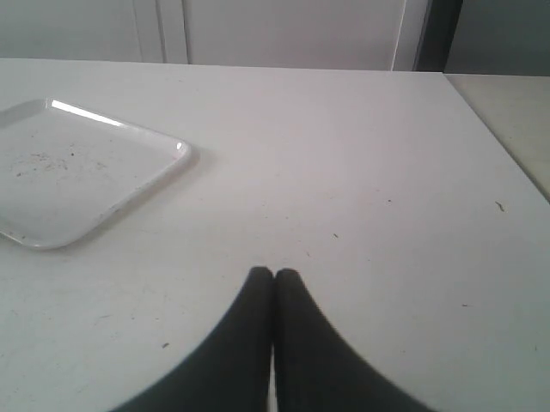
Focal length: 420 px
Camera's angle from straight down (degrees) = 52
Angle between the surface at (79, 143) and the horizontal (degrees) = 1
